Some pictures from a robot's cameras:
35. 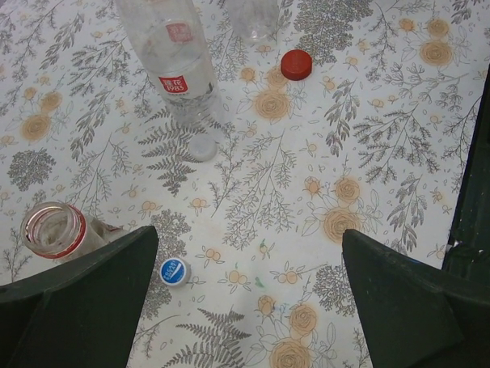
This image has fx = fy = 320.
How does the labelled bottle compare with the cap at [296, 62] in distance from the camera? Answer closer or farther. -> closer
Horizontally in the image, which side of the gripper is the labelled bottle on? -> left
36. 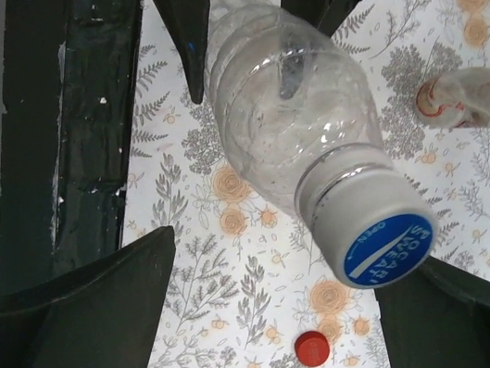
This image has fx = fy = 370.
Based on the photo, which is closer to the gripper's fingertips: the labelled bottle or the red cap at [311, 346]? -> the labelled bottle
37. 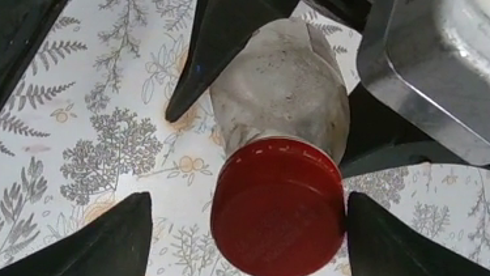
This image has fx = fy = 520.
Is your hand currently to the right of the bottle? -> nope
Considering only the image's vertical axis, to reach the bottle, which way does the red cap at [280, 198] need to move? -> up
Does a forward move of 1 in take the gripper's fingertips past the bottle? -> nope
